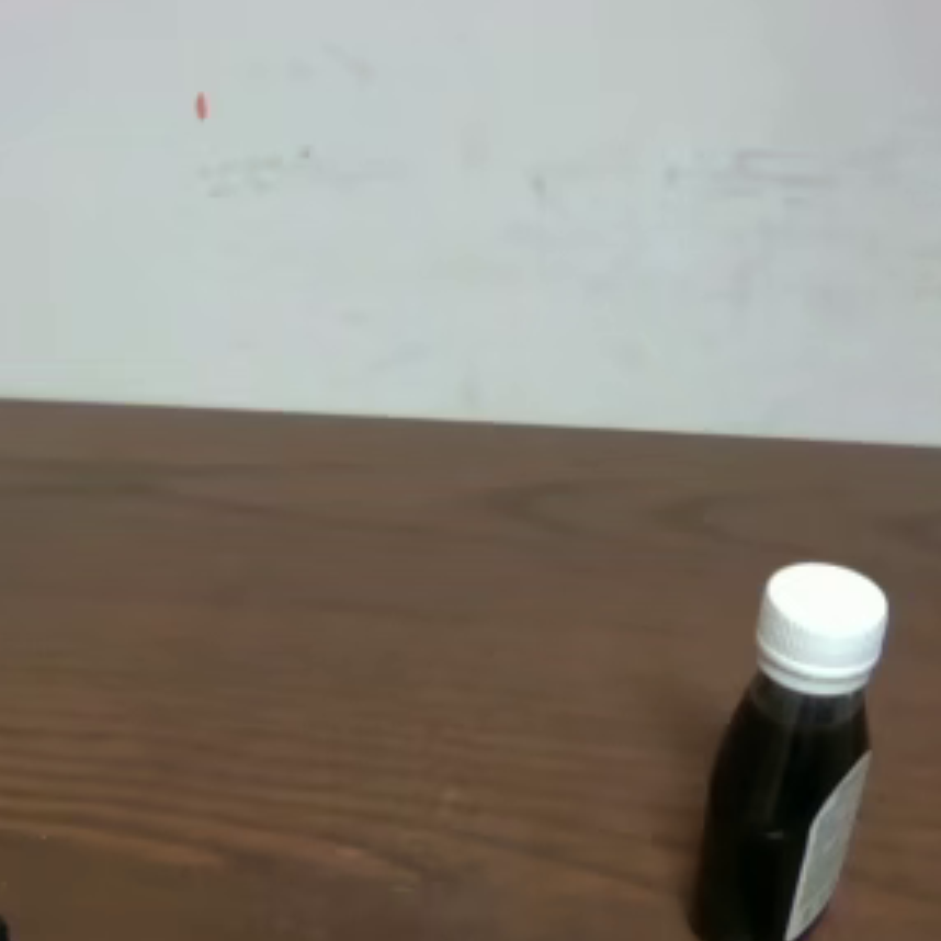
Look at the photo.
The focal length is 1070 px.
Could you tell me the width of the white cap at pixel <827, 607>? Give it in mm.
28 mm
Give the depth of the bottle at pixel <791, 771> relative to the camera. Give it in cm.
26.9 cm
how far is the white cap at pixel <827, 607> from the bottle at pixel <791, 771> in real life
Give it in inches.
1.7 in
